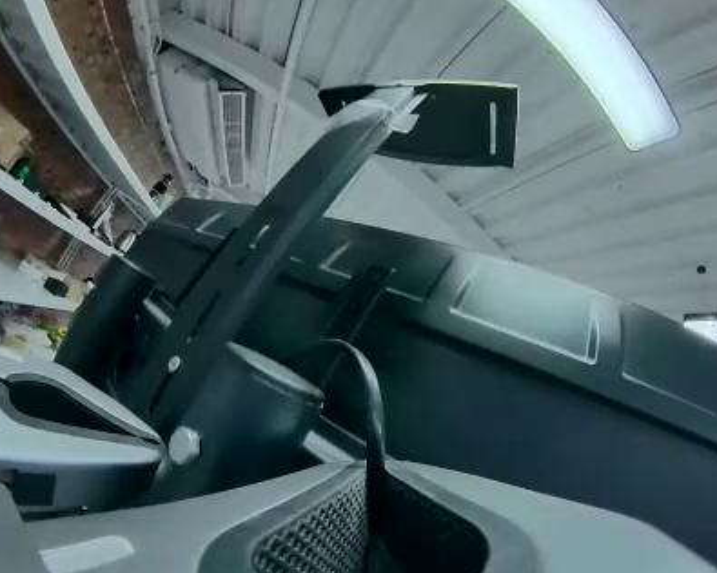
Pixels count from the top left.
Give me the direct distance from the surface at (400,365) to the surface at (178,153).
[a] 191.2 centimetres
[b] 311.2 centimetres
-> b
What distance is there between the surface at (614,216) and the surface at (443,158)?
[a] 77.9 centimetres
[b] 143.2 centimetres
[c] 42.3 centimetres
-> b
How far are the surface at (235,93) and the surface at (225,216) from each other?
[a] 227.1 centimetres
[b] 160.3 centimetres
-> b
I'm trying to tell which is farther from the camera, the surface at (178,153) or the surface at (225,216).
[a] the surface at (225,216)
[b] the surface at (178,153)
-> b
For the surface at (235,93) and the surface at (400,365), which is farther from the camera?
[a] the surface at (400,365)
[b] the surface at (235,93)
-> b
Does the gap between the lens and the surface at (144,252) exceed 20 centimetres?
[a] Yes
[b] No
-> a
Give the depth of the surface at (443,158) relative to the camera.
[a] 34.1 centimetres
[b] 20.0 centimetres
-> a
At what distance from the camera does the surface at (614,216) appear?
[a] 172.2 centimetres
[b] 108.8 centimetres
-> b
